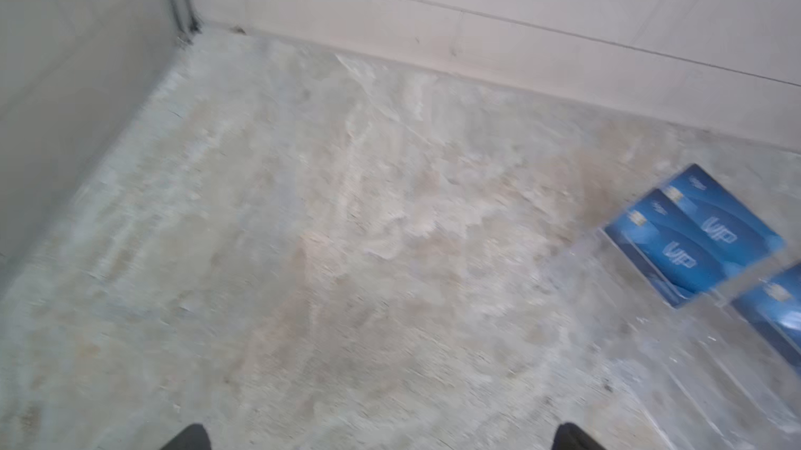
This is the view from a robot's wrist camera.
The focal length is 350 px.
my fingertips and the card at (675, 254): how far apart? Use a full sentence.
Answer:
Distance from the claw tips to the card at (675, 254) is estimated at 337 millimeters.
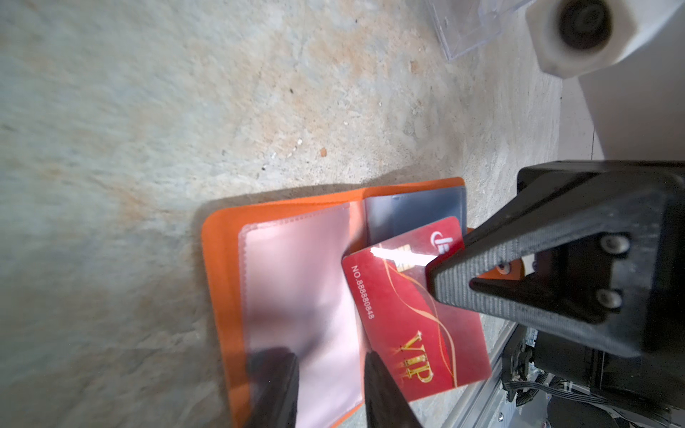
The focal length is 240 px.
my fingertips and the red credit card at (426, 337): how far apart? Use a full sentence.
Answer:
Distance from the claw tips to the red credit card is estimated at 52 millimeters.
